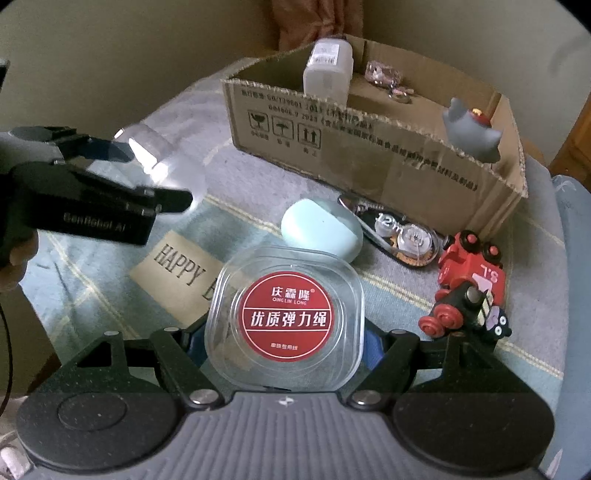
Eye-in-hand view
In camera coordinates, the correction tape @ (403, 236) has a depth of 7.5 inches.
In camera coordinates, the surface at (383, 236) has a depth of 7.9 inches.
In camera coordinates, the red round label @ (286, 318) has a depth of 4.5 inches.
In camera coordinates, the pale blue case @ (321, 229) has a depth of 7.2 inches.
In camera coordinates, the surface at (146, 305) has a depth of 7.1 inches.
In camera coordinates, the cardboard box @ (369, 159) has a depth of 7.3 inches.
